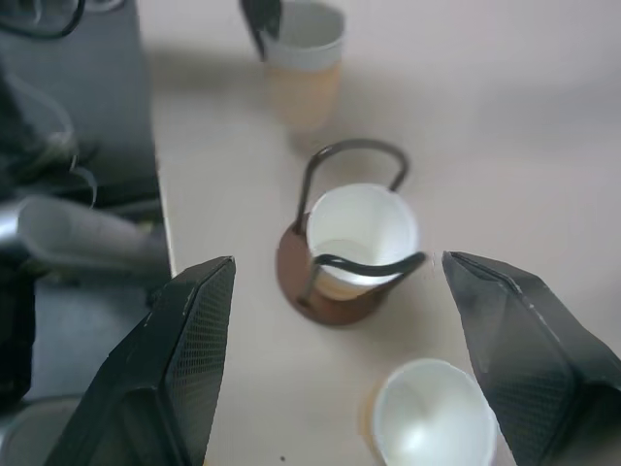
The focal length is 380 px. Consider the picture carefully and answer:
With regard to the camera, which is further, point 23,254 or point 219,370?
point 23,254

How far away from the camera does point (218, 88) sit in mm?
393

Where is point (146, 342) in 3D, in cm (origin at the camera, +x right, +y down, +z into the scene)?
(-2.7, 1.8, 6.4)

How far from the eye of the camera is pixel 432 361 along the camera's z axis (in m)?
0.223

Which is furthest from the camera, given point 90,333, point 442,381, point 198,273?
point 90,333

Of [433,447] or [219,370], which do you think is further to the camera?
[433,447]

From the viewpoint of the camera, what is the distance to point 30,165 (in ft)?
3.133

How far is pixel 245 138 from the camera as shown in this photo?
37.5cm

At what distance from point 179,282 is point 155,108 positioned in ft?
1.154

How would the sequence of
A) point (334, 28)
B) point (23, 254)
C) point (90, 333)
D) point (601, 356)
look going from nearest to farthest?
point (601, 356)
point (334, 28)
point (23, 254)
point (90, 333)

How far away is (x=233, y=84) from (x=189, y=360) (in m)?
0.378

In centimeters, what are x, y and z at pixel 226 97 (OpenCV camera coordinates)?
(-8.1, -13.9, 39.0)

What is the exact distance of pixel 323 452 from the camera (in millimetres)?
278

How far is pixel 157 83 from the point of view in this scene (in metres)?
0.389

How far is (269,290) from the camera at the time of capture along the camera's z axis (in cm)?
32.0

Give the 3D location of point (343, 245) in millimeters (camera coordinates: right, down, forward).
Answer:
(31, 10, 330)

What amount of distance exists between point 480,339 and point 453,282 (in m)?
0.018

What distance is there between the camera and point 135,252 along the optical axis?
1.988 feet

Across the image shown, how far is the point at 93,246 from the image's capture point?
1.696 feet

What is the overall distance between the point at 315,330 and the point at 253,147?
0.600 ft

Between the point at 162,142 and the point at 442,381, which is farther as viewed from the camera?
the point at 162,142

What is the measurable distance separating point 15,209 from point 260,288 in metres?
0.315

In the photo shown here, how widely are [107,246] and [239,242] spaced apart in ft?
1.005
